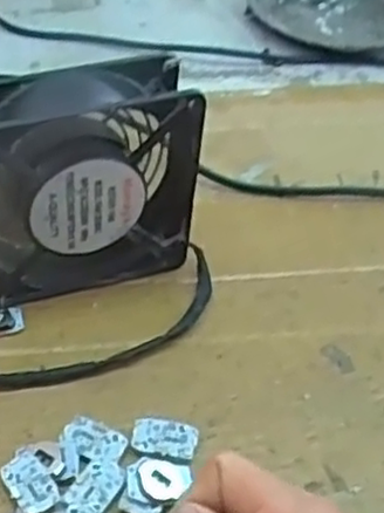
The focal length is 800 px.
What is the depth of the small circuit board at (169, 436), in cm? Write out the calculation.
Edge pixels: (131, 432), (198, 443)
Actual size ≈ 3.2 cm
Apparent size = √((198 - 131)² + (443 - 432)²) = 68 px
Distance from the camera = focal length × actual size / apparent size = 800 × 3.2 / 68 = 37.6 cm
